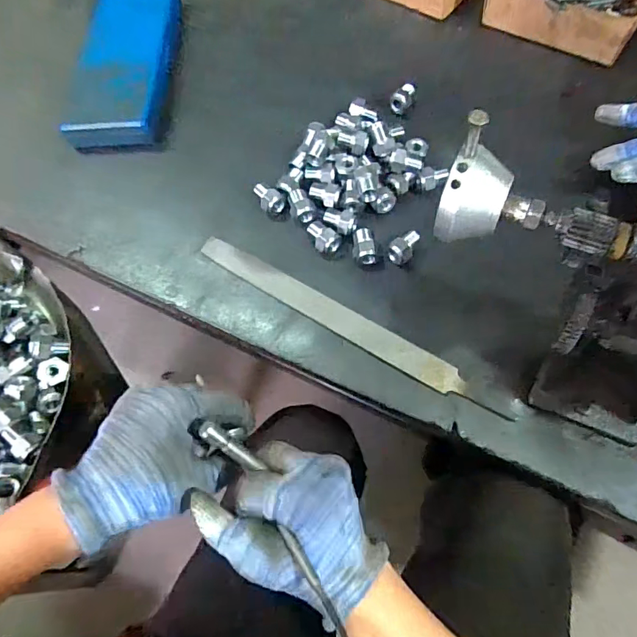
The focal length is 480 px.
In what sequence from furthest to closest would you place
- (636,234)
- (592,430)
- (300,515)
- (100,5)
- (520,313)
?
1. (100,5)
2. (520,313)
3. (592,430)
4. (300,515)
5. (636,234)

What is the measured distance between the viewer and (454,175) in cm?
23.9

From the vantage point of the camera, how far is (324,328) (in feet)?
1.347

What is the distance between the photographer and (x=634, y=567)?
0.773 metres

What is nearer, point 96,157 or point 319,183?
point 319,183

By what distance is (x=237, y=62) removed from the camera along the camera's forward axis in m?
0.569

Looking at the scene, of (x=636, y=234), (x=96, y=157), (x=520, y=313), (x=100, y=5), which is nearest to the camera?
(x=636, y=234)

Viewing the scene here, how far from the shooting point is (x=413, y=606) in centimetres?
32.5

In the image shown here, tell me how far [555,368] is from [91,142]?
1.607 ft

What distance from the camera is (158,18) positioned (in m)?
0.550

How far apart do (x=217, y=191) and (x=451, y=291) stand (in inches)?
9.87

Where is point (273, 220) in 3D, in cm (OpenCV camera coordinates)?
(-4.2, -9.3, 46.0)

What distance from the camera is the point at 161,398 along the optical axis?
0.997ft

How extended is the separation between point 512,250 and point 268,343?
0.782 ft

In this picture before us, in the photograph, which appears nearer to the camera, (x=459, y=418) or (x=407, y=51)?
(x=459, y=418)

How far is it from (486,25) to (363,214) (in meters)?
0.303

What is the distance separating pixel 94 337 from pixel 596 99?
0.658 m

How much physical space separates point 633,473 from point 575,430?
4.8 centimetres

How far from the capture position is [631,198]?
43.3cm

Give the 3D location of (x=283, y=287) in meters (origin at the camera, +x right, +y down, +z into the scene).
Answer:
(-0.030, -0.028, 0.429)

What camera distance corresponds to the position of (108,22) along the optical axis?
56.1 cm

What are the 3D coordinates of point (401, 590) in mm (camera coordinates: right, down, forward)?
(56, 183, 326)

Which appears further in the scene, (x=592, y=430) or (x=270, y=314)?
(x=270, y=314)
